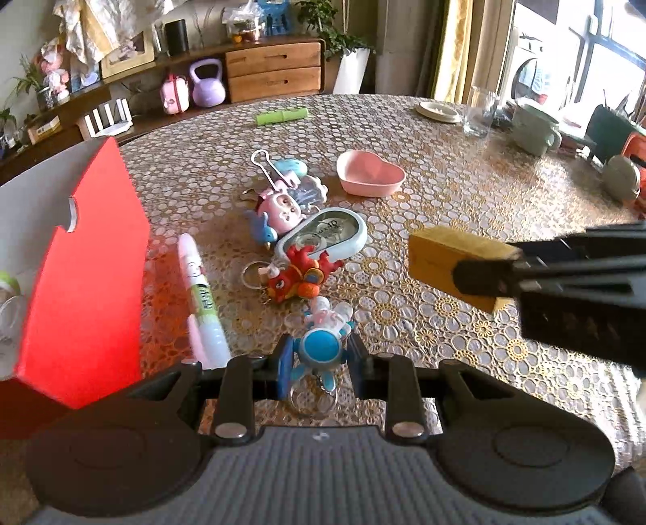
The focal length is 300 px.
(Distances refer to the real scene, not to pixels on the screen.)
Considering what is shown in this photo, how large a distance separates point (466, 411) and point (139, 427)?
7.7cm

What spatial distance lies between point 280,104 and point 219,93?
1106 mm

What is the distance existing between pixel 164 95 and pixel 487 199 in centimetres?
153.6

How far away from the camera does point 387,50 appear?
1385 millimetres

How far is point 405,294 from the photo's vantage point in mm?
220

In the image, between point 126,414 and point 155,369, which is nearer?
point 126,414

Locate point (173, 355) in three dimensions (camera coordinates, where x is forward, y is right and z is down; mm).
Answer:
(185, -101, 59)

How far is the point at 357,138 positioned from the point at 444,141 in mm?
137

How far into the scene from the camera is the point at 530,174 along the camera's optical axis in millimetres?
357

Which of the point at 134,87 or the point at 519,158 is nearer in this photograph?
the point at 519,158

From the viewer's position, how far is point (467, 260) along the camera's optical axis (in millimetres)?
135

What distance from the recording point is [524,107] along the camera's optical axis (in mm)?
386

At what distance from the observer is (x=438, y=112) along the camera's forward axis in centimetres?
46.9

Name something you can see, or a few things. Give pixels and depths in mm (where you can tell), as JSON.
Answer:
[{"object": "green label", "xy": [202, 294], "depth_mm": 199}, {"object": "lace-pattern tablecloth", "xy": [464, 193]}]

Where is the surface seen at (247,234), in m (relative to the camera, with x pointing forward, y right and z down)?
(0.261, -0.064, -0.030)

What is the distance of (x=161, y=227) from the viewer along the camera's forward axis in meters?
0.269

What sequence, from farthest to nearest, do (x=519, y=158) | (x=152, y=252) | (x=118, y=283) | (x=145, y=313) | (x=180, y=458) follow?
1. (x=519, y=158)
2. (x=152, y=252)
3. (x=145, y=313)
4. (x=118, y=283)
5. (x=180, y=458)

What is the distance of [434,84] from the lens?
1.349 meters
